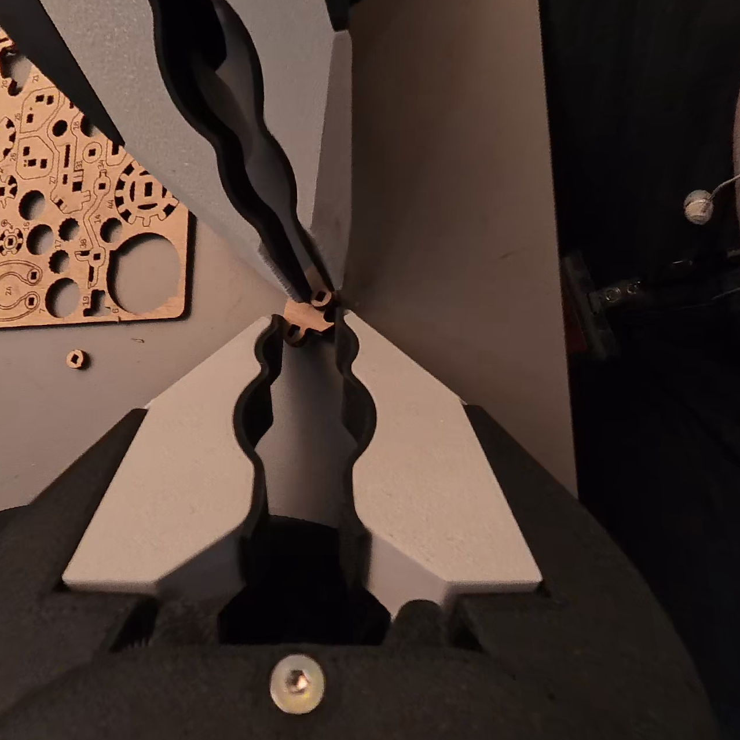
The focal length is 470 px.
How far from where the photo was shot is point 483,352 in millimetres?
149

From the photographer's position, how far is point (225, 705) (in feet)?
0.16

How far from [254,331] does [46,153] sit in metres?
0.14

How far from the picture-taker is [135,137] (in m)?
0.11

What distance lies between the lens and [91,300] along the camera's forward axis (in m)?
0.17

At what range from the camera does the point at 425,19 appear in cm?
16.6

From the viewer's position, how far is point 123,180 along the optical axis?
17.0 centimetres

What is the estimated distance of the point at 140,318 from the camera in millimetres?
162

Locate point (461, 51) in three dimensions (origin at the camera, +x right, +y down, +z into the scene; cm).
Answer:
(3.0, -11.0, 16.3)

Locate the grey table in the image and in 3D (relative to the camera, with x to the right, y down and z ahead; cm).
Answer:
[8, 435], at (-14.2, 2.5, 16.5)

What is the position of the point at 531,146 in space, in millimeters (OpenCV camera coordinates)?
(50, -72, 156)

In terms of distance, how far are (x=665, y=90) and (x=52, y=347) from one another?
1.121 feet

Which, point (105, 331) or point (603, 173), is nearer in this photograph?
point (105, 331)

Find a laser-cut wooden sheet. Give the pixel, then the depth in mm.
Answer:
(8, 212), 175 mm

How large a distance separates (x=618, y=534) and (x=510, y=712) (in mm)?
237

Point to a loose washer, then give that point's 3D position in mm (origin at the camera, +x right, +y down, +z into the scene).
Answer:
(75, 358), at (-114, -5, 165)

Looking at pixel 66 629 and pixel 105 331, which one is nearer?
pixel 66 629

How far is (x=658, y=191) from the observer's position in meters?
0.29

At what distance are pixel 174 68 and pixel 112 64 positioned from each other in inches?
0.58
